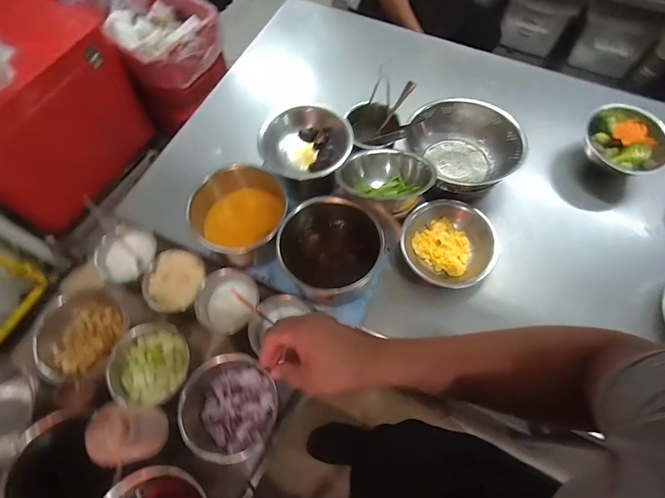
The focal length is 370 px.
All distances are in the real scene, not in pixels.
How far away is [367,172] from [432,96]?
0.500 metres

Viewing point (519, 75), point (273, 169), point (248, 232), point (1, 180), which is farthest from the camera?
point (1, 180)

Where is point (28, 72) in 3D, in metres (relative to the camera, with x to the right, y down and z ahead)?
(-0.948, -0.549, 1.159)

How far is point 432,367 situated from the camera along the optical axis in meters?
0.401

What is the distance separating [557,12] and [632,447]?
217.3 cm

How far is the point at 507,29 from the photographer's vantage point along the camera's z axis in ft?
6.219

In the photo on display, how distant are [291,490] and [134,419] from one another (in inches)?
38.73

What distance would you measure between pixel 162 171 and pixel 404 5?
1.135 meters

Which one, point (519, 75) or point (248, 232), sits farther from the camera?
point (519, 75)

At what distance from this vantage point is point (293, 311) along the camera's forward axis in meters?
0.725

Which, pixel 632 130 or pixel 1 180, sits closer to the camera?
pixel 632 130

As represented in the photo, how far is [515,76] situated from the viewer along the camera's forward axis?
3.035 feet

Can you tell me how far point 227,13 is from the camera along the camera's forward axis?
2.433m

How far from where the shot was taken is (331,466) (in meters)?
1.335

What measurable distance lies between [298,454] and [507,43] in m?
2.194

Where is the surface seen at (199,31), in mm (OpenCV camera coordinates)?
(-492, -808, 1382)

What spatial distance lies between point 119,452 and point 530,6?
89.49 inches

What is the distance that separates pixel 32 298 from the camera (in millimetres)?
1461

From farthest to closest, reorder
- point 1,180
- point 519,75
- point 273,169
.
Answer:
1. point 1,180
2. point 519,75
3. point 273,169

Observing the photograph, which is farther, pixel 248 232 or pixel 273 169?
pixel 248 232

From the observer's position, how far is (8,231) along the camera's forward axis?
4.394 ft

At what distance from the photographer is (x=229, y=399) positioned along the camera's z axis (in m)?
0.669

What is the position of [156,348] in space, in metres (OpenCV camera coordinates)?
(-0.328, 0.186, 0.695)
